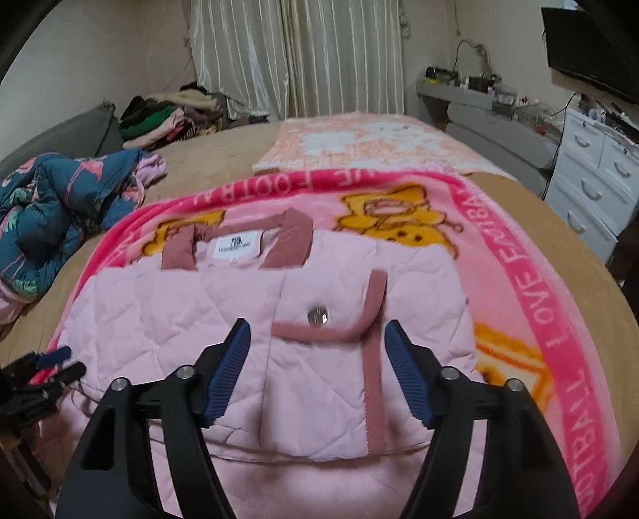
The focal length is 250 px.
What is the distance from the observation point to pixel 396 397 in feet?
0.49

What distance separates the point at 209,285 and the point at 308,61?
2.50 meters

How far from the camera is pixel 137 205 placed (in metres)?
0.61

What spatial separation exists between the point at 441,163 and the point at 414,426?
0.66 metres

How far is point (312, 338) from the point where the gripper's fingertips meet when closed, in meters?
0.05

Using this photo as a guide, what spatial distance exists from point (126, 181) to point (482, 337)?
1.02 metres

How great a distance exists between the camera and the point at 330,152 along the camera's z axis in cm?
71.1

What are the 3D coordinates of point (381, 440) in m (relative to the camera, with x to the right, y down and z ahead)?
(0.038, 0.107, 0.115)

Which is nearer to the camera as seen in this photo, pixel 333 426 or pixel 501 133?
pixel 333 426

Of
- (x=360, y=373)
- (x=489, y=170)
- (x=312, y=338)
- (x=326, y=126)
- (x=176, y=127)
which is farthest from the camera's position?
(x=176, y=127)

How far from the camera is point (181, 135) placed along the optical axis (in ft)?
4.96

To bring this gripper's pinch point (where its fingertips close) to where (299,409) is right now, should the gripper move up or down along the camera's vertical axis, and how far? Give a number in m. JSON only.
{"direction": "down", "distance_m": 0.058}

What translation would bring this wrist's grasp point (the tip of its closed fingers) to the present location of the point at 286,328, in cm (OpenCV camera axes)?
(-2.6, 1.5, 5.7)

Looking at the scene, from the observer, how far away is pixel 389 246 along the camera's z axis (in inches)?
11.92

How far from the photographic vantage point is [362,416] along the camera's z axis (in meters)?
0.12

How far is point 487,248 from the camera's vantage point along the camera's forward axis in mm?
316

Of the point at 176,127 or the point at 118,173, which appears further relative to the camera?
the point at 176,127

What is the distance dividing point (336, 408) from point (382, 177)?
432 mm

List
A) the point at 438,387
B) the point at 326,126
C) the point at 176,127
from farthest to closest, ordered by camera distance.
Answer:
the point at 176,127 > the point at 326,126 > the point at 438,387

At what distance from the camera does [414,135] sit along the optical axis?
0.84 m

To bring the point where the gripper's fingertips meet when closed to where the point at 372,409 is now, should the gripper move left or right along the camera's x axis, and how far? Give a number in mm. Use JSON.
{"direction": "right", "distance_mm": 32}

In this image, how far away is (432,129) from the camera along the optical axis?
0.94 meters

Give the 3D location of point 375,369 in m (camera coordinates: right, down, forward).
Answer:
(0.038, 0.072, 0.150)

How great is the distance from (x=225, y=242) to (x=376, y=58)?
2.56 meters

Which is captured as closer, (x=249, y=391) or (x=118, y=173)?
(x=249, y=391)

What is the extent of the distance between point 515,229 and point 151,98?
99.31 inches

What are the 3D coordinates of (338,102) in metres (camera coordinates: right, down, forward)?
(0.209, -1.624, 2.107)
